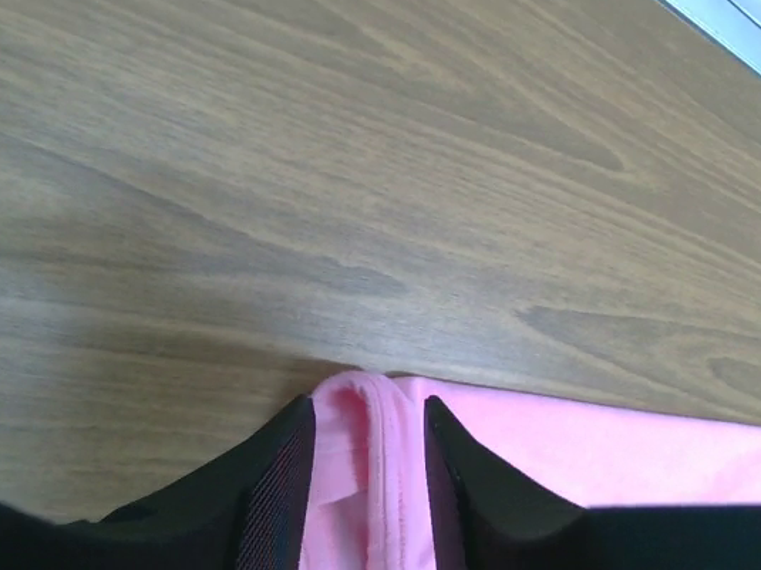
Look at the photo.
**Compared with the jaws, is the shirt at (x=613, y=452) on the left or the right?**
right

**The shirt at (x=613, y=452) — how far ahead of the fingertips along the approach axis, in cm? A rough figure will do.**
About 3 cm, forward only.

